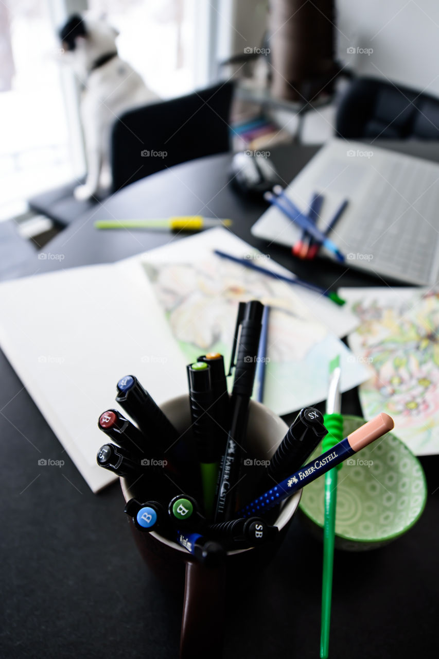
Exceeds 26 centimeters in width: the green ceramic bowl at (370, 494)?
no
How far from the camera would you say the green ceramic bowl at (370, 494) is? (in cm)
53.5 centimeters
